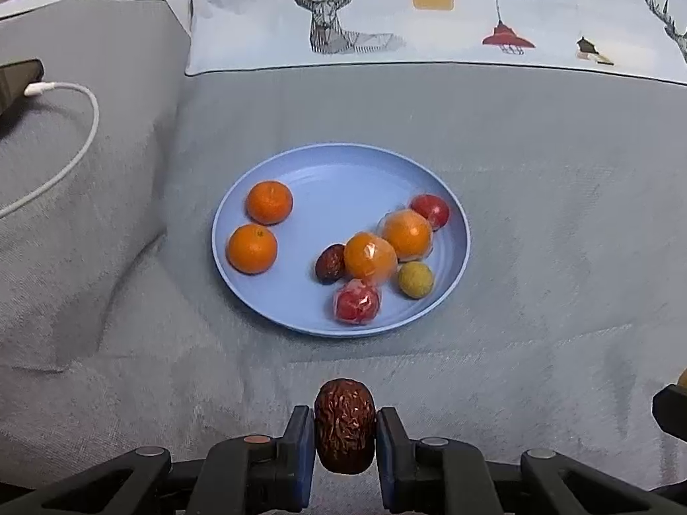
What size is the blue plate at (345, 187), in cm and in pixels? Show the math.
Real size ≈ 19.6 cm
Edge pixels: (212, 240), (470, 240)
Apparent size = 470 − 212 = 258 px
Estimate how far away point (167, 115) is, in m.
0.37
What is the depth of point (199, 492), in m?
0.08
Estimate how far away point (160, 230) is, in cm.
37.3
